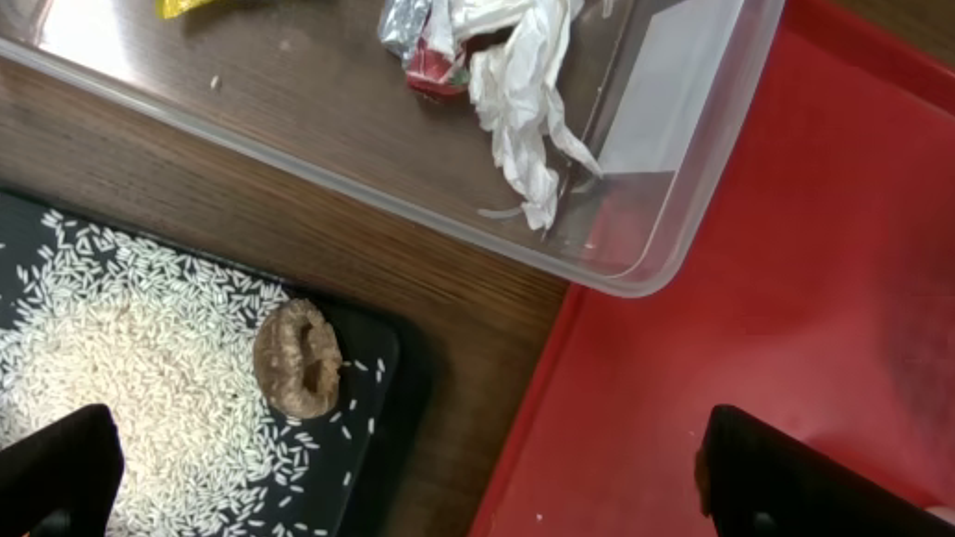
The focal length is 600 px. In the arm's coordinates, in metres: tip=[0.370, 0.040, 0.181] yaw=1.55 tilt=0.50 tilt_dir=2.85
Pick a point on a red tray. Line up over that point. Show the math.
Red tray: at (807, 326)
Where the gripper would land: (354, 304)
Error right in the picture ≈ 0.243 m
Error up in the picture ≈ -0.015 m
Picture right, in the arm's axes = (cos(yaw), sin(yaw)) = (cos(1.55), sin(1.55)) = (0.021, 1.000)
Picture up, in the arm's axes = (-sin(yaw), cos(yaw)) = (-1.000, 0.021)
Move = error right * picture right + error up * picture up = 0.243 * (0.021, 1.000) + (-0.015) * (-1.000, 0.021) = (0.020, 0.243) m
New position = tip + move = (0.370, 0.040) + (0.020, 0.243) = (0.390, 0.283) m
Length of the move = sqrt(0.020^2 + 0.243^2) = 0.244 m
Lined up before moving (within 0.02 m)? 0.244 >= 0.02, so no
